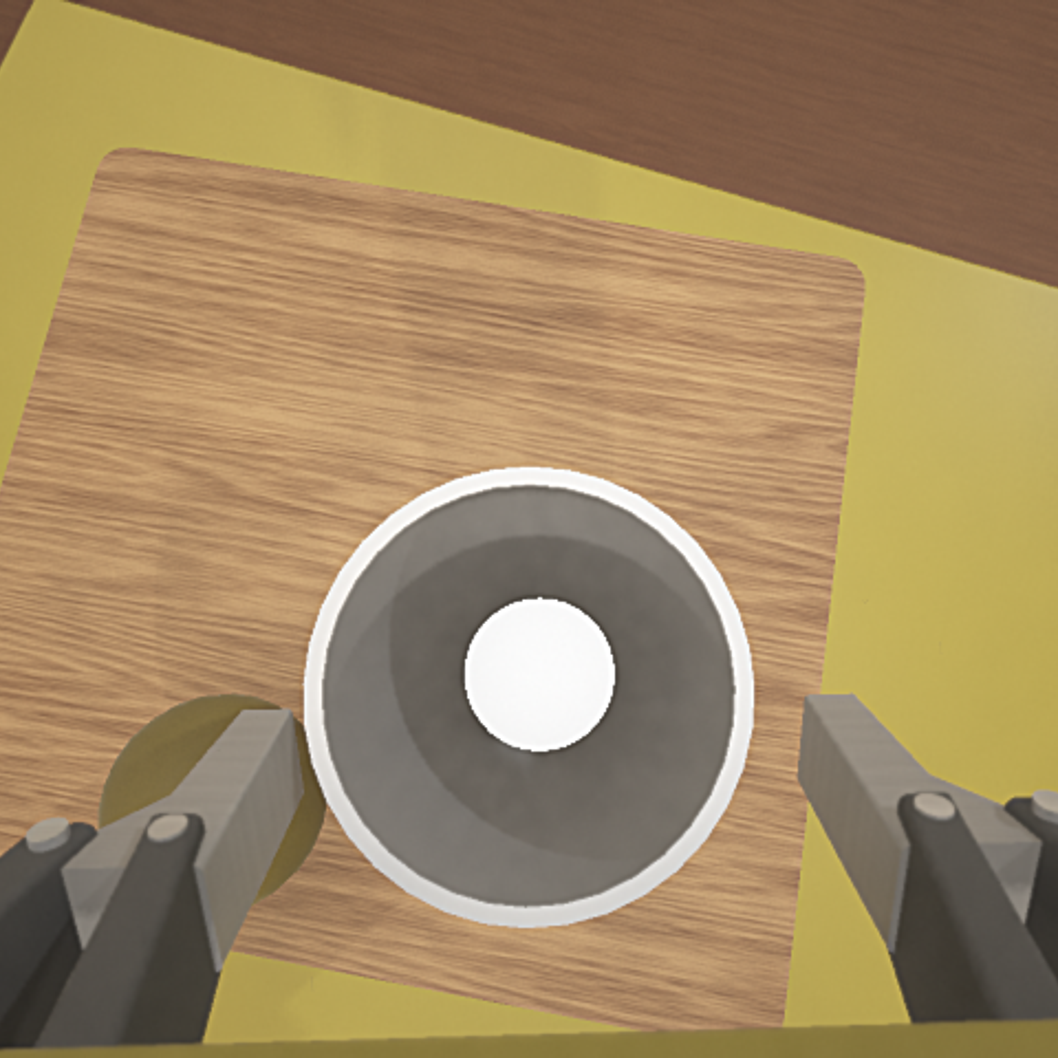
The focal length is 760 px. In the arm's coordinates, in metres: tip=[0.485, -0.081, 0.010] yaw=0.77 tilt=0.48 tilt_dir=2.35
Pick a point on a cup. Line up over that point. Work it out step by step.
Cup: at (527, 697)
Spot straight below the gripper: (550, 707)
Offset right in the image: about -0.008 m
Offset up in the image: about 0.003 m
Image right, in the arm's axes = (cos(yaw), sin(yaw)) = (cos(0.77), sin(0.77)) = (0.718, 0.696)
Image up, in the arm's axes = (-sin(yaw), cos(yaw)) = (-0.696, 0.718)
Move = offset right * image right + offset up * image up = -0.008 * (0.718, 0.696) + 0.003 * (-0.696, 0.718) = (-0.008, -0.003) m
Goal = tip + move = (0.485, -0.081) + (-0.008, -0.003) = (0.477, -0.084) m
Distance to move = sqrt((-0.008)^2 + (-0.003)^2) = 0.009 m
Lined up before the move (within 0.02 m)? 0.009 < 0.02, so yes
